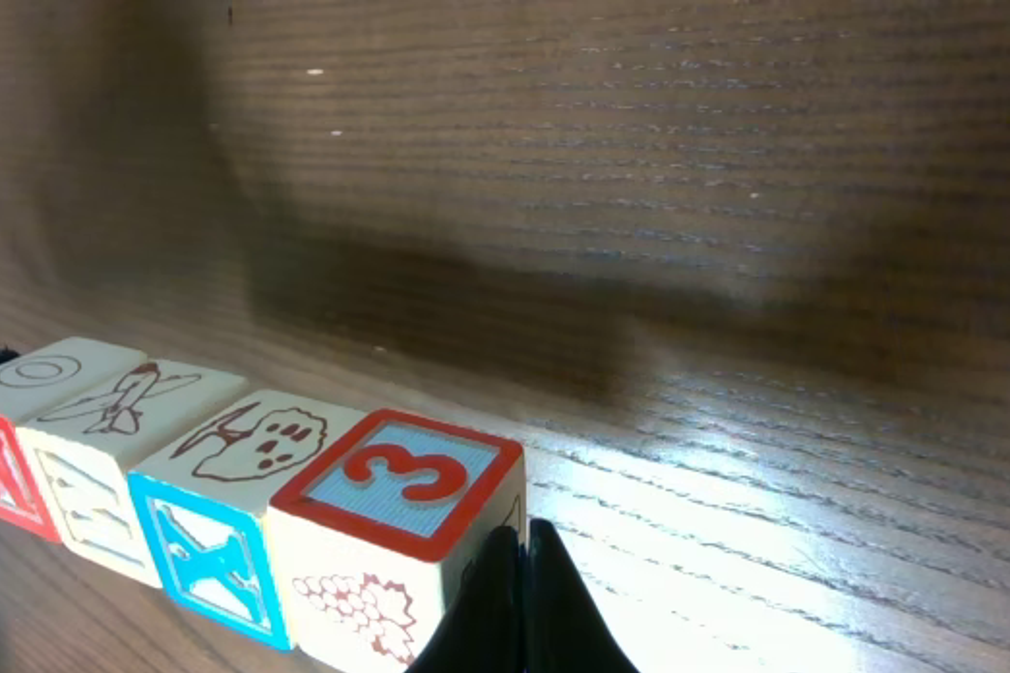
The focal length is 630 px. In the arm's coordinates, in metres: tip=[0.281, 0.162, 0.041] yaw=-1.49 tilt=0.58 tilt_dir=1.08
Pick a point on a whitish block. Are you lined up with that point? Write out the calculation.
Whitish block: pixel (91, 438)
Going straight down, the gripper lands at: (618, 477)
Gap right in the picture ≈ -0.074 m
Gap up in the picture ≈ 0.015 m
Picture right, in the arm's axes = (cos(yaw), sin(yaw)) = (cos(-1.49), sin(-1.49)) = (0.081, -0.997)
Picture up, in the arm's axes = (-sin(yaw), cos(yaw)) = (0.997, 0.081)
Move = gap right × picture right + gap up × picture up = -0.074 × (0.081, -0.997) + 0.015 × (0.997, 0.081) = (0.009, 0.075) m
Target = tip + move = (0.281, 0.162) + (0.009, 0.075) = (0.290, 0.237) m
Distance to move = √(0.009² + 0.075²) = 0.076 m
Lined up (within 0.02 m)? 0.076 ≥ 0.02, so no
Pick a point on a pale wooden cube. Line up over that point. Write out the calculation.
Pale wooden cube: pixel (384, 519)
Going straight down, the gripper lands at: (618, 477)
Gap right in the picture ≈ -0.013 m
Gap up in the picture ≈ 0.010 m (measured in the arm's xy plane; from this camera angle, the point appears below the landing spot)
Picture right, in the arm's axes = (cos(yaw), sin(yaw)) = (cos(-1.49), sin(-1.49)) = (0.081, -0.997)
Picture up, in the arm's axes = (-sin(yaw), cos(yaw)) = (0.997, 0.081)
Move = gap right × picture right + gap up × picture up = -0.013 × (0.081, -0.997) + 0.010 × (0.997, 0.081) = (0.009, 0.014) m
Target = tip + move = (0.281, 0.162) + (0.009, 0.014) = (0.290, 0.176) m
Distance to move = √(0.009² + 0.014²) = 0.017 m
Lined up before the move (within 0.02 m)? 0.017 < 0.02, so yes
